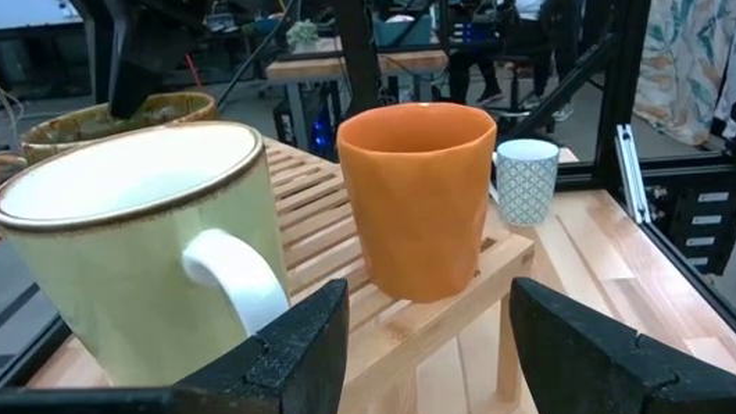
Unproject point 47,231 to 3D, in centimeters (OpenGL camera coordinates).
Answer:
(-9.9, -0.8, -14.2)

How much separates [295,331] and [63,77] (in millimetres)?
5740

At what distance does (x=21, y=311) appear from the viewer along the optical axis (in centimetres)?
219.1

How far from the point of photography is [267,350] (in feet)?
0.23

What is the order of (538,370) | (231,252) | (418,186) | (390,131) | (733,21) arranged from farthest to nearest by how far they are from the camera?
(733,21) > (390,131) > (418,186) > (231,252) > (538,370)

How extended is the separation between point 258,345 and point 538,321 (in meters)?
0.05

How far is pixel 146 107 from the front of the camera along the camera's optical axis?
1.017 ft

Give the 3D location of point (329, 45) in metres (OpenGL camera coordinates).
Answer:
(-0.168, 0.721, -2.035)

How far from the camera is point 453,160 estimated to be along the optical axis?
218 millimetres

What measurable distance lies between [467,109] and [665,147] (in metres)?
3.68

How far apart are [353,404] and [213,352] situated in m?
0.09

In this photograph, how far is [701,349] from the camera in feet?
1.36

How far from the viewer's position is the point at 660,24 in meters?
3.54

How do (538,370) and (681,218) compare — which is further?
(681,218)

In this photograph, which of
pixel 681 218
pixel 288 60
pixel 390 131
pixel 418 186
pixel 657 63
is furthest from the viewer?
pixel 657 63

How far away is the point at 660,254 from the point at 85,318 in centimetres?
62.0

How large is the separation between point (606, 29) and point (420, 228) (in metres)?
0.57

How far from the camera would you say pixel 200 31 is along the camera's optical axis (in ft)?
1.05

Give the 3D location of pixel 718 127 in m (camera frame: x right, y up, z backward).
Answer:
(2.563, 0.585, -3.152)

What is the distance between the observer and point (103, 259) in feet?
0.48

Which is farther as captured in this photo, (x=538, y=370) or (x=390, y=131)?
(x=390, y=131)

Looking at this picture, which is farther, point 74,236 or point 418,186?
point 418,186

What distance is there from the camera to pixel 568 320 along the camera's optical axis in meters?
0.08
